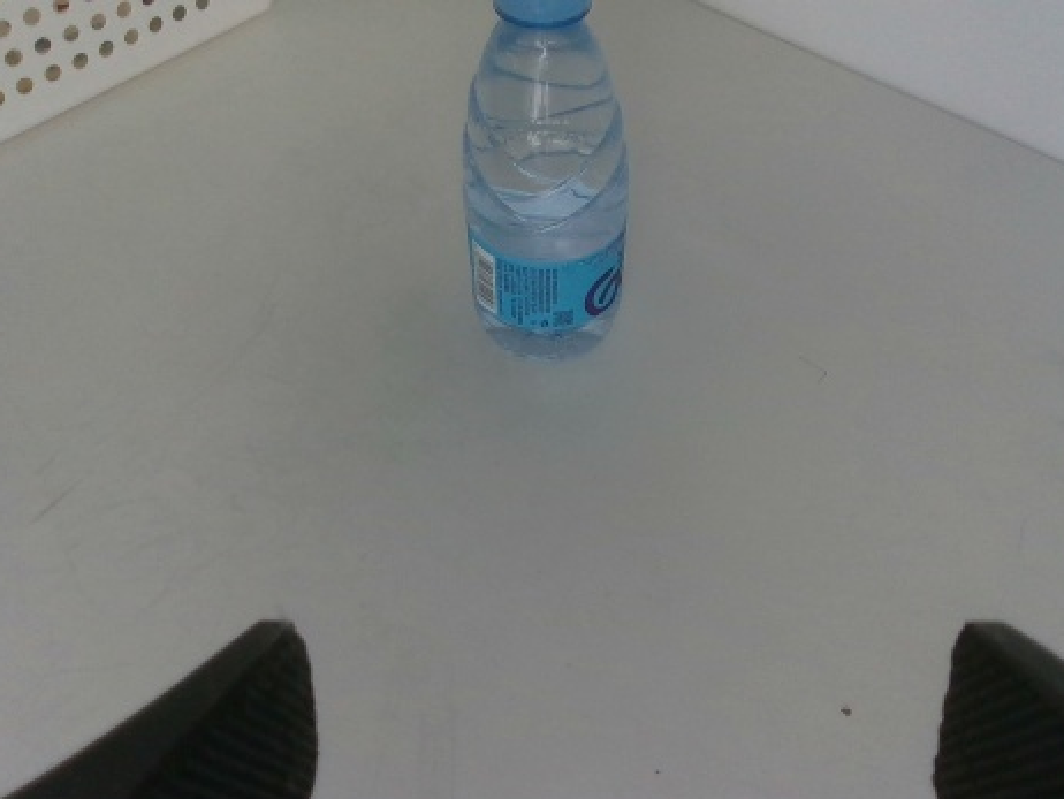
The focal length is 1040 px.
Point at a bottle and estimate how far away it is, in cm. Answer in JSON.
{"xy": [544, 123], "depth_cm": 36.5}
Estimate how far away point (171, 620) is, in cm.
38.0
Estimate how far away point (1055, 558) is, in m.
0.398
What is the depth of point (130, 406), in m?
0.443
